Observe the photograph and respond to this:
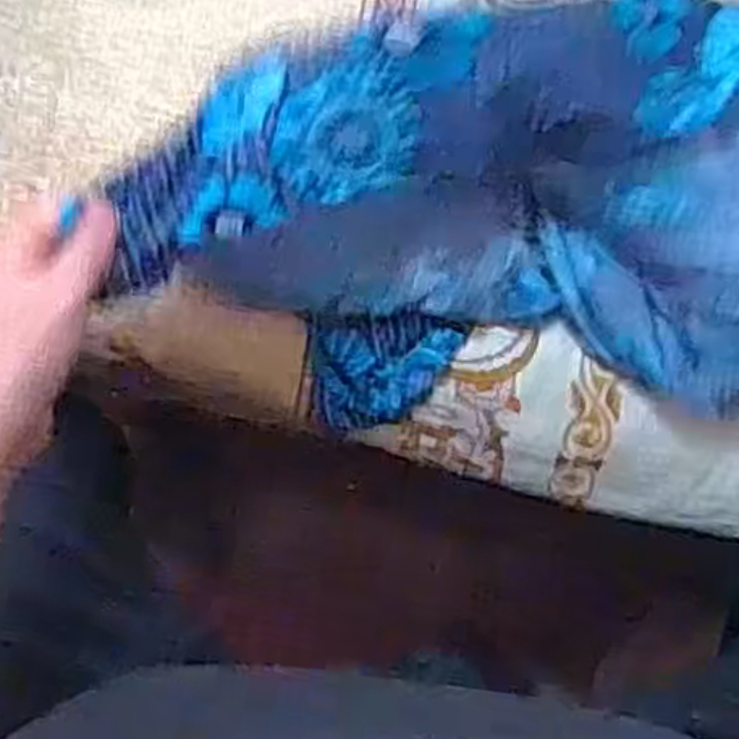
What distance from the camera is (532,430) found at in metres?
0.606

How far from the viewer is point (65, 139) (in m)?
0.602

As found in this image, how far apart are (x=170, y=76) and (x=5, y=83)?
8.8 centimetres

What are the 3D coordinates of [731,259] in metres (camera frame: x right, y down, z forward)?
(0.173, -0.053, 0.543)

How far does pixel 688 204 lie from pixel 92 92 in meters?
0.318

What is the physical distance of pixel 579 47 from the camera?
1.720 ft

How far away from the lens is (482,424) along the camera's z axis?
608 mm

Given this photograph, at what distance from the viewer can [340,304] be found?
57.4 centimetres

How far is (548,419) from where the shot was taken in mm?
603

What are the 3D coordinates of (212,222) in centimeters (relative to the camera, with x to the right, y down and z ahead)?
(-6.7, -6.3, 48.1)

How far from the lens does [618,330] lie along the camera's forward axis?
1.900 feet

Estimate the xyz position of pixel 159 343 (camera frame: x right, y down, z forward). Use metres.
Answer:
(-0.115, -0.014, 0.614)

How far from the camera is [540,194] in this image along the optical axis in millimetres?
557

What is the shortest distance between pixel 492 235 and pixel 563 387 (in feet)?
0.303

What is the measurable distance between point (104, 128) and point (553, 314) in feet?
0.858

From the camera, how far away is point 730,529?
24.18 inches
